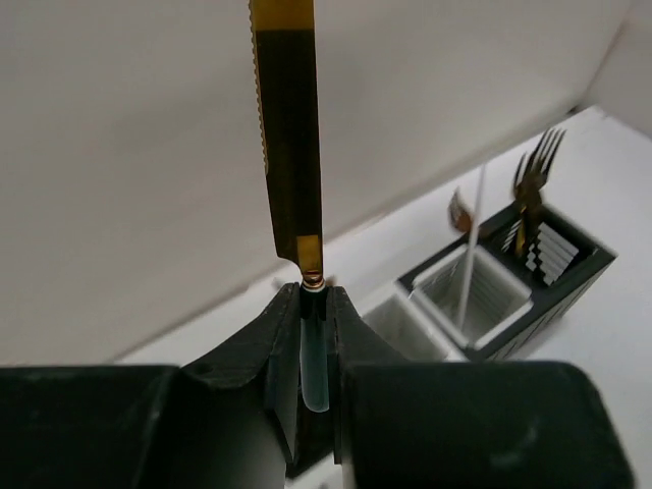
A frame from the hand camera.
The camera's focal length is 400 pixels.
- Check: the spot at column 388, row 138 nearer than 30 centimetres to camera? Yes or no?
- No
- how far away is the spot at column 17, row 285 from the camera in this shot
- 35.2 centimetres
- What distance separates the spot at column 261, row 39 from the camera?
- 8.6 centimetres
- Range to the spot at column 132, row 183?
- 34.3 centimetres
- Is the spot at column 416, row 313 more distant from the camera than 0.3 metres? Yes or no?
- Yes
